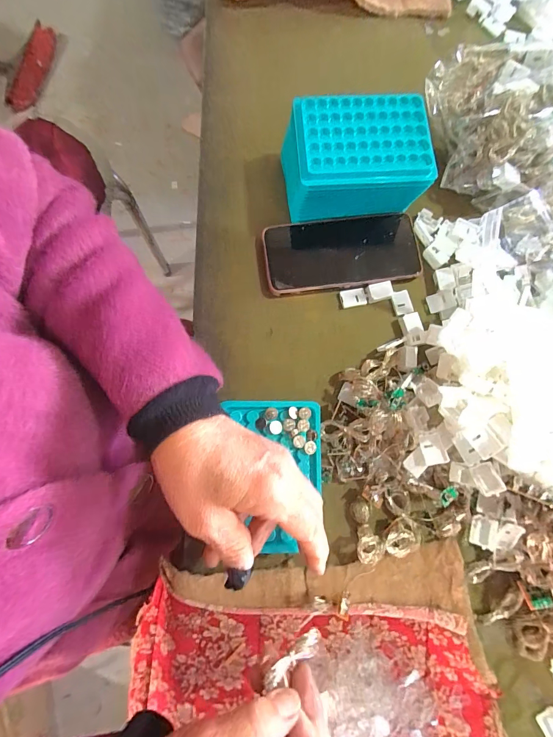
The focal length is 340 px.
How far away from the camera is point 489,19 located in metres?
0.44

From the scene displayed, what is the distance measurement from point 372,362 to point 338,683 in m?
0.28

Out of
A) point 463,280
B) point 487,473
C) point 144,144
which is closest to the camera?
point 487,473

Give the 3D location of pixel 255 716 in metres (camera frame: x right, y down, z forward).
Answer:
(-0.013, 0.214, 0.211)

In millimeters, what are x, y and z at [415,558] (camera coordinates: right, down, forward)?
(131, 178, 321)

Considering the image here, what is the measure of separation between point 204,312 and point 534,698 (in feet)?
1.57

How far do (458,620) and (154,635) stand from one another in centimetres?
27.6

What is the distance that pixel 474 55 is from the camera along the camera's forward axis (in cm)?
36.6

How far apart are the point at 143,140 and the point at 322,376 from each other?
130.4 centimetres

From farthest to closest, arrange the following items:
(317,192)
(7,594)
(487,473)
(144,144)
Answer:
1. (144,144)
2. (317,192)
3. (487,473)
4. (7,594)

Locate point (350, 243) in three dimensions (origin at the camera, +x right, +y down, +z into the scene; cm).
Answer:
(9.5, -16.2, 44.5)

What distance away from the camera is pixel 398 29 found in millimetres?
439

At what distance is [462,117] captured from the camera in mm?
356

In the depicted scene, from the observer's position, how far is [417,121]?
0.33 metres

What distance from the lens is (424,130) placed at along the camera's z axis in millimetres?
323

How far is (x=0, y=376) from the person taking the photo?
7.30 inches

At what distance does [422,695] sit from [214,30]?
75.0 cm

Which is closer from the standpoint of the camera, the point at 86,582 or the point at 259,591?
the point at 86,582

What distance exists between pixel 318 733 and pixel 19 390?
0.939ft

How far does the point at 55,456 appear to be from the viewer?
0.749 feet

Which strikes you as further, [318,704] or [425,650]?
[425,650]

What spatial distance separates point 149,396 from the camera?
8.48 inches

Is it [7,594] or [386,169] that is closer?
[7,594]
